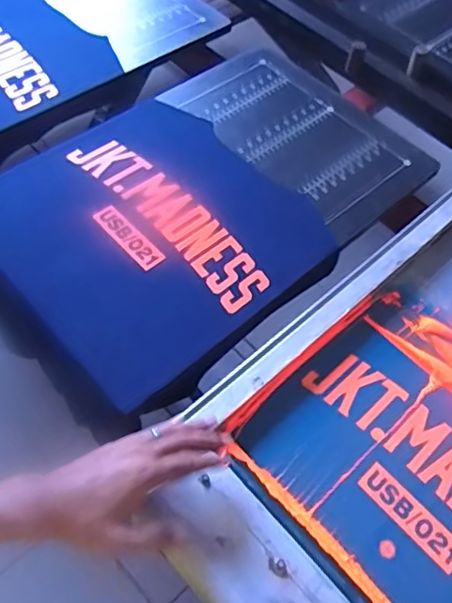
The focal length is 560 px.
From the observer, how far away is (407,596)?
0.528 meters

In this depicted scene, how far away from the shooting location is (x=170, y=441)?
512mm

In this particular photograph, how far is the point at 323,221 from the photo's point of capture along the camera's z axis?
763 mm

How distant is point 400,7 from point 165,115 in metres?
0.565

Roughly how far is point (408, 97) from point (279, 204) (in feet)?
1.100

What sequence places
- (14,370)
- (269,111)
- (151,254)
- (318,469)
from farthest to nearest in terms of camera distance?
(14,370), (269,111), (151,254), (318,469)

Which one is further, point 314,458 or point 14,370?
point 14,370

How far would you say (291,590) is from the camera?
50.1cm

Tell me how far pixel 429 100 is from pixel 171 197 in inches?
18.77

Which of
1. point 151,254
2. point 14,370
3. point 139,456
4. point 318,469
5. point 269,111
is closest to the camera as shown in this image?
point 139,456

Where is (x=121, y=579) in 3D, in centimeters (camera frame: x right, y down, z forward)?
(-22.5, 60.6, 126.8)

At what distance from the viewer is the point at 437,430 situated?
614 mm

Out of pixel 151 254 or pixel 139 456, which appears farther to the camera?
pixel 151 254

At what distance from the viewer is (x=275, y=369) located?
2.046ft

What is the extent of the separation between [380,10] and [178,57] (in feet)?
1.400

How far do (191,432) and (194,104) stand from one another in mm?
549

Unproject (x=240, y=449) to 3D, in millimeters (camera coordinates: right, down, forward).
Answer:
(16, 153, 586)

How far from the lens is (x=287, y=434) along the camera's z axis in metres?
0.613

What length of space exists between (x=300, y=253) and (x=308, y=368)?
16.4 centimetres

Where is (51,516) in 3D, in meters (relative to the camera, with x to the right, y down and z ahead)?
(-0.134, 0.165, 0.448)

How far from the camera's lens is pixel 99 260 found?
71.7 cm

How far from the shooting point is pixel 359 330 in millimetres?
678

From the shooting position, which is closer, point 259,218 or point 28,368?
point 259,218
